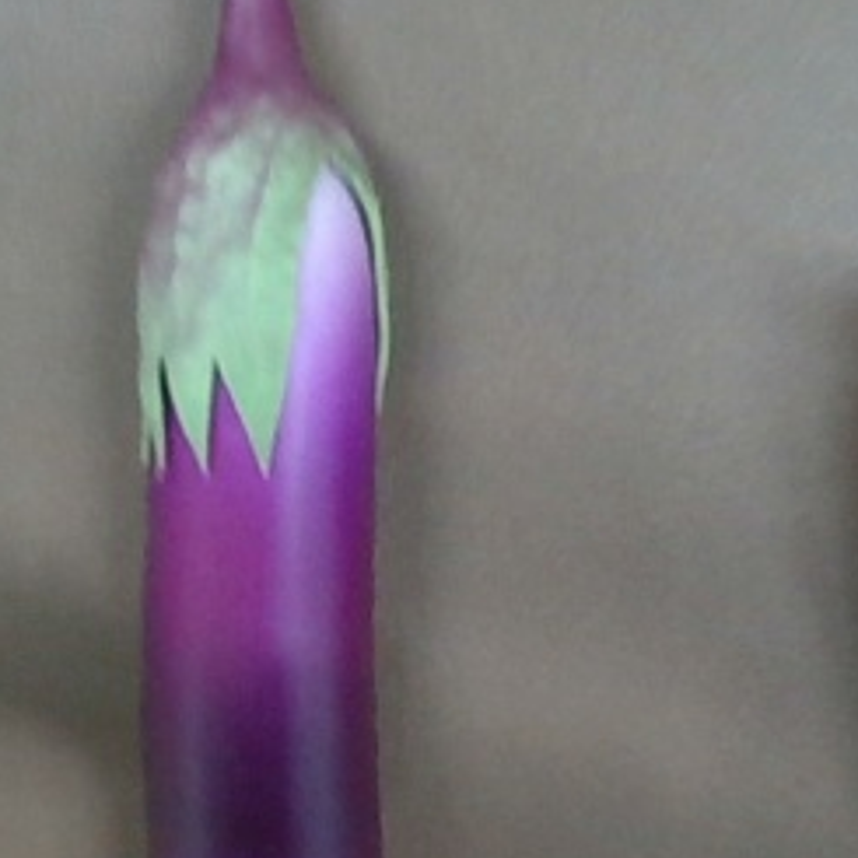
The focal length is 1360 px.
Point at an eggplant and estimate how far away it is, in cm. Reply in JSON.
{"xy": [260, 260], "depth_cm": 19.0}
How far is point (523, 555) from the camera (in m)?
0.238
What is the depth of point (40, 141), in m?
0.217
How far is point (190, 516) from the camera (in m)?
0.203
